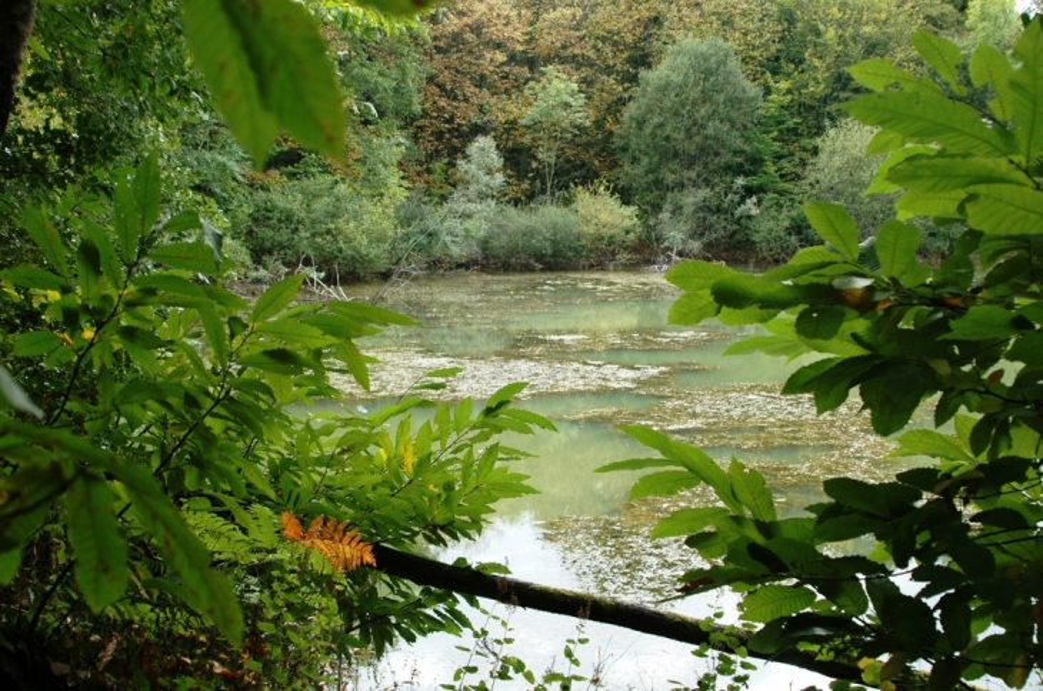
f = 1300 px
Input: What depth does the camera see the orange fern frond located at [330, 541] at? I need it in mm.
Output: 4462 millimeters
